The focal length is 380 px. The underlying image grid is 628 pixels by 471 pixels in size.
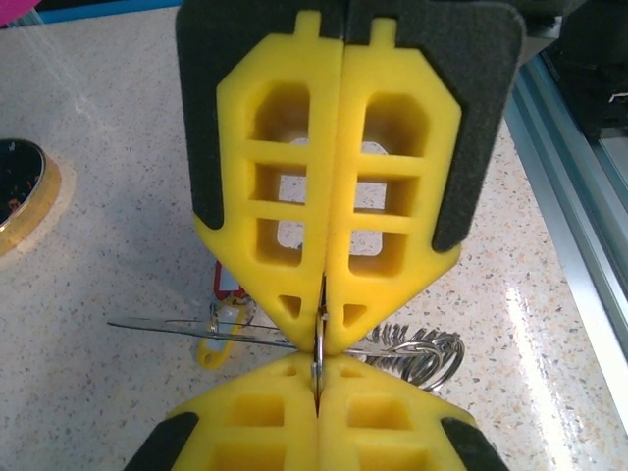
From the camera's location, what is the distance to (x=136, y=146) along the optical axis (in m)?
0.38

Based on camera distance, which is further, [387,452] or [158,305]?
[158,305]

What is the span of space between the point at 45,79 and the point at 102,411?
0.46 metres

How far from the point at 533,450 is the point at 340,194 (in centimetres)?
20.1

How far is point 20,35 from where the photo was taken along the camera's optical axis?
1.900 feet

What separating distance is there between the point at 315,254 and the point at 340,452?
0.03 meters

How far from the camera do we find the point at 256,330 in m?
0.25

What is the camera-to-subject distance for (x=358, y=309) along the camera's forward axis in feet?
0.27

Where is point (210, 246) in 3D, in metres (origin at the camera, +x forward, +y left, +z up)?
(0.076, 0.021, -0.002)

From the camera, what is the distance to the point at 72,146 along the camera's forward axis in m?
0.40

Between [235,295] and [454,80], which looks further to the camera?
[235,295]

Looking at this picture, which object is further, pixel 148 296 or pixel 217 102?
pixel 148 296

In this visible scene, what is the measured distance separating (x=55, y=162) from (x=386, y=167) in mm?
426

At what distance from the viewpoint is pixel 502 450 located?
0.19m

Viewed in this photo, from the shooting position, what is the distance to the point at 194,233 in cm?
30.6

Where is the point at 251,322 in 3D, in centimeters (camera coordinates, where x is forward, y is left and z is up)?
(25.4, 4.1, -5.8)

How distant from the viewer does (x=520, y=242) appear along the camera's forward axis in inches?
10.24

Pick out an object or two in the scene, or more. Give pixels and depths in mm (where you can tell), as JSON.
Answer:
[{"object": "red-headed key", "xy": [224, 280]}, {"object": "yellow-headed key", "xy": [211, 354], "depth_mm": 244}]
